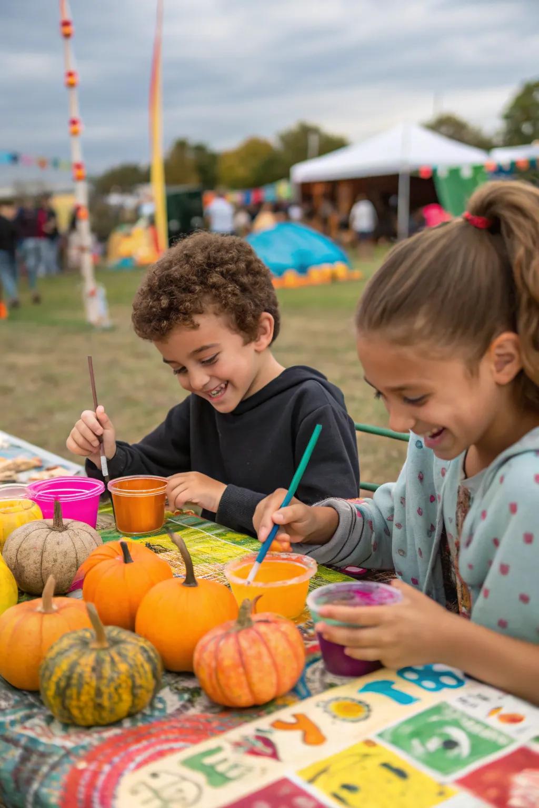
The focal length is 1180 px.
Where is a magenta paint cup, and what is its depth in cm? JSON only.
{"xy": [348, 599], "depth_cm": 110.7}
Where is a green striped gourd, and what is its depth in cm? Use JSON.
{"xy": [99, 675], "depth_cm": 100.6}
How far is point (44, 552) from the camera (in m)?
1.27
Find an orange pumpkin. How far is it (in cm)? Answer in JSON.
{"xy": [183, 613], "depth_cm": 111.1}
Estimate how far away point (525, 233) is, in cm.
110.2
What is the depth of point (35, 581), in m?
1.28
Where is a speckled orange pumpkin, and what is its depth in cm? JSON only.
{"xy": [250, 658], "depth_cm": 102.1}
